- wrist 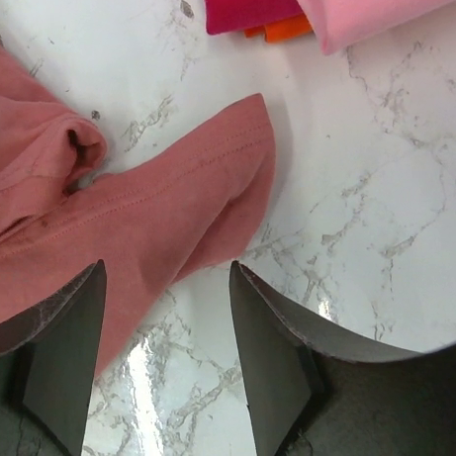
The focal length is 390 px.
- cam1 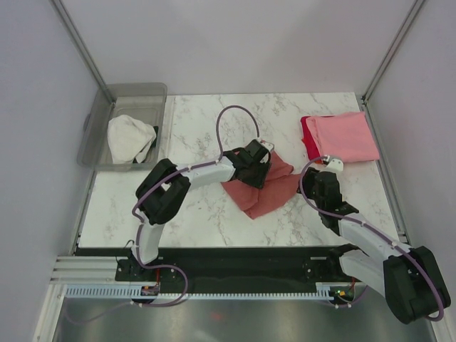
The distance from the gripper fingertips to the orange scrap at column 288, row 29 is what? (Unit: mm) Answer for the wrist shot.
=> 135 millimetres.
